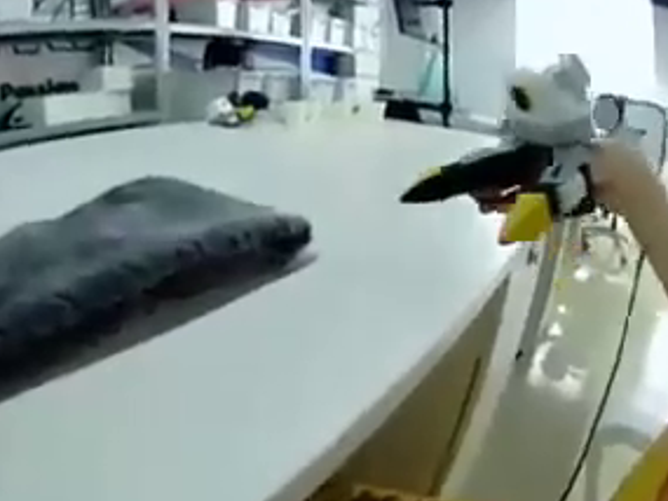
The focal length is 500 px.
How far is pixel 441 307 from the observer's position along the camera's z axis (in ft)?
1.184

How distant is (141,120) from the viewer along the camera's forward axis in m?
2.874

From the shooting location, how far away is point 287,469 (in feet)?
0.628

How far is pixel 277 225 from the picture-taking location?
39.5 centimetres

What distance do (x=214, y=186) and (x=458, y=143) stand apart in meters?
1.020

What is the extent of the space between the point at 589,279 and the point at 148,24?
11.275 feet

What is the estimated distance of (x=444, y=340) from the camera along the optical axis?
32.1cm

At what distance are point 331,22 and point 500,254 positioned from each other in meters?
5.039

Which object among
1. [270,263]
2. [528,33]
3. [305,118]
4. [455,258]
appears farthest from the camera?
[528,33]

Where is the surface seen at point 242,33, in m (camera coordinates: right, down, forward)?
(-0.621, -1.716, 3.581)

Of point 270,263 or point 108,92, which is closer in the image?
point 270,263

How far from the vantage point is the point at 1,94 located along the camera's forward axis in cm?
275.9

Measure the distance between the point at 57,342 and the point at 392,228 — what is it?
0.382 meters

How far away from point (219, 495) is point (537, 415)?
179.7 centimetres

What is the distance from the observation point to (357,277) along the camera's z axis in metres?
0.400

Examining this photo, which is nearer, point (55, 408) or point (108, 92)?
point (55, 408)

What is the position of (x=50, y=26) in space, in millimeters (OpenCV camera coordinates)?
(-1488, -1342, 2260)

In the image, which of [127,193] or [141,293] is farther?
[127,193]

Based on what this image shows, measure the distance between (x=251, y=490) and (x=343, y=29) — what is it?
217.85 inches

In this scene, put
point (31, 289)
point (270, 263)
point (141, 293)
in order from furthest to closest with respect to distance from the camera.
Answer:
1. point (270, 263)
2. point (141, 293)
3. point (31, 289)

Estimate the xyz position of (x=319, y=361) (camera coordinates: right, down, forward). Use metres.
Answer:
(-0.007, 0.063, 0.276)

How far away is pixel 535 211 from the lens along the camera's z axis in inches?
13.34

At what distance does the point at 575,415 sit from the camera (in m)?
1.698
